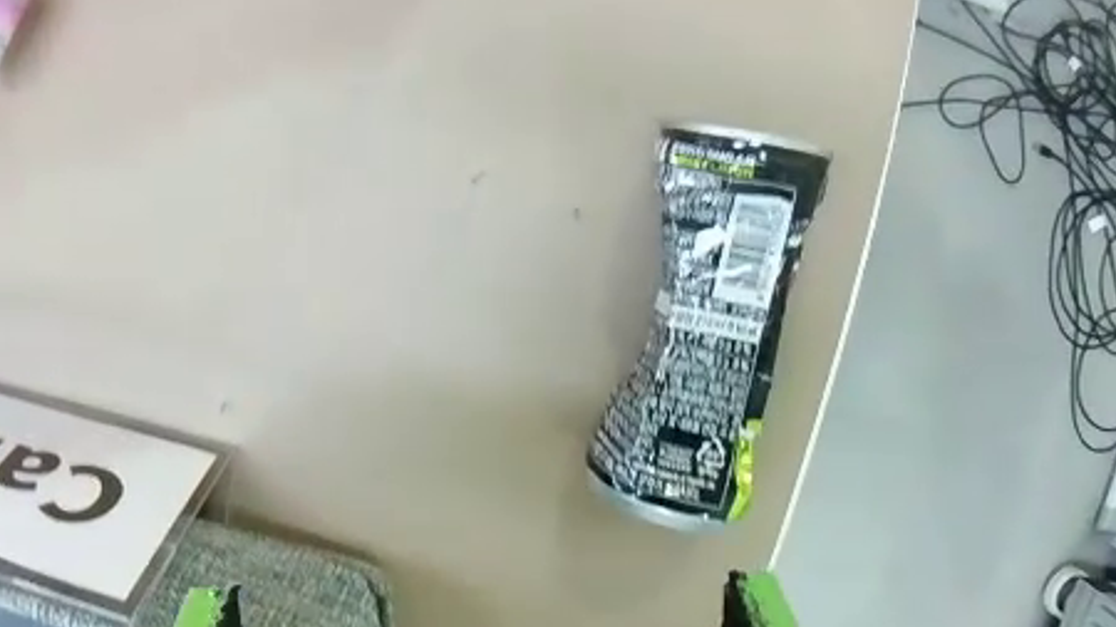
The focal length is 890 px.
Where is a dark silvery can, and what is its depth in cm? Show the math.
Location: (710, 328)
Edges: (659, 524), (748, 133)
Apparent size = √((748 − 659)² + (524 − 133)²) = 401 px
Physical size ≈ 11.0 cm
Distance = focal length × physical size / apparent size = 890 × 11.0 / 401 = 24.4 cm
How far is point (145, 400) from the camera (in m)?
0.296
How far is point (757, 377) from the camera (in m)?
0.243
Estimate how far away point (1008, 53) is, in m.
1.067
